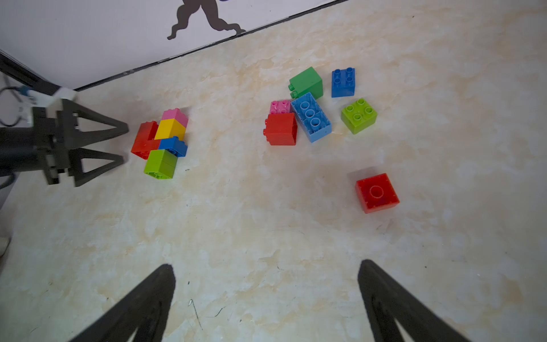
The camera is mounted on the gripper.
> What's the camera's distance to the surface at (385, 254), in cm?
It's 20.3 cm away.
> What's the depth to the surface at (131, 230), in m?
0.319 m.
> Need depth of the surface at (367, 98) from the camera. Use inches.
Its depth is about 10.9 in.
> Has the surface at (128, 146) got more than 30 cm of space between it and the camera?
Yes.
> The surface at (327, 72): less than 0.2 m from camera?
No.
